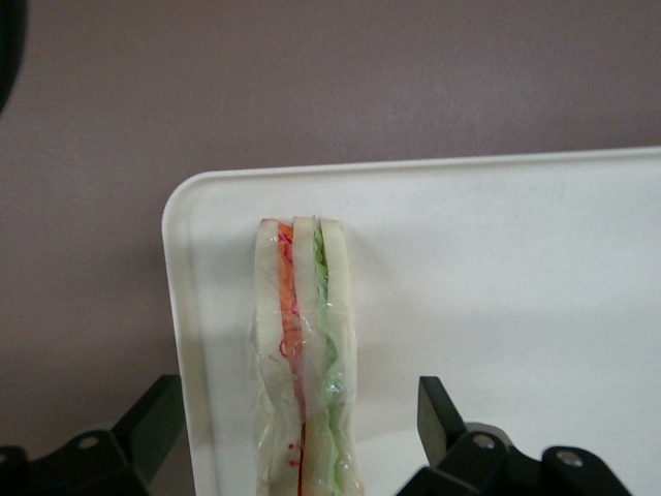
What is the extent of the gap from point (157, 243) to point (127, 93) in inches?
3.57

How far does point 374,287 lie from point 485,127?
4.39 inches

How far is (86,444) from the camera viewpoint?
4.02 inches

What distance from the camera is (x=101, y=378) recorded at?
0.885 feet

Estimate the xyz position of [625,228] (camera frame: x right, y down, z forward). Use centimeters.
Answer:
(16.7, -1.4, 22.8)

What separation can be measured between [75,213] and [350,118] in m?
0.18

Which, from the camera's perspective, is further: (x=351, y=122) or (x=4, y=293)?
(x=4, y=293)

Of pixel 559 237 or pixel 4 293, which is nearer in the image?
pixel 559 237

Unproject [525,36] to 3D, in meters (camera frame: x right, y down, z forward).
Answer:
(0.104, -0.118, 0.216)

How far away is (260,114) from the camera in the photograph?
0.23m

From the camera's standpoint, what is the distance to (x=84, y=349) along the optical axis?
0.876 ft

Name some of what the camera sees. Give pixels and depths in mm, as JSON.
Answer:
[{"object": "tray", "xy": [516, 290], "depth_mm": 238}, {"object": "sandwich", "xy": [306, 351], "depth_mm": 197}]

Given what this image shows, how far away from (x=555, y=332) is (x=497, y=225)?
0.07 metres

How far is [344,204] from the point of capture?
23.5cm

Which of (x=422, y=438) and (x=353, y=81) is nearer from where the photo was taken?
(x=422, y=438)

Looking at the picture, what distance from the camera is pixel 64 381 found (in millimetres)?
272

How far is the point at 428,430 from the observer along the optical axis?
13.1 cm

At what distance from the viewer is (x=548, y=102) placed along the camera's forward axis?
22.0 cm
